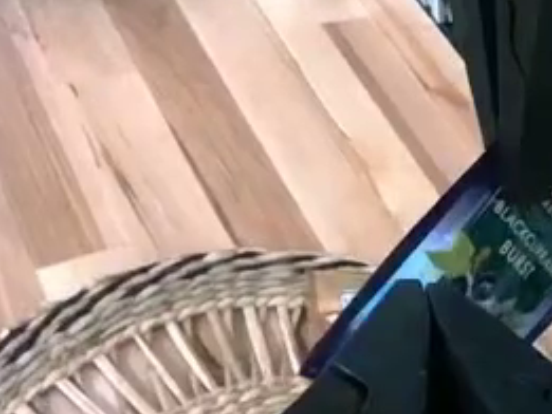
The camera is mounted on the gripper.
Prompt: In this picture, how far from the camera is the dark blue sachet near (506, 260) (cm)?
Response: 16.8 centimetres

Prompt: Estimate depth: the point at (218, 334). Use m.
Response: 0.311 metres

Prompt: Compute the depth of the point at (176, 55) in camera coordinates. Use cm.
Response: 40.3 centimetres

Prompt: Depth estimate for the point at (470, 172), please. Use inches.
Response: 6.3 inches

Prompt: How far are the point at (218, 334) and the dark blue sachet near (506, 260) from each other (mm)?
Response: 171 millimetres

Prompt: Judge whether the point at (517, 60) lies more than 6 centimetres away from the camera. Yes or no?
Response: yes

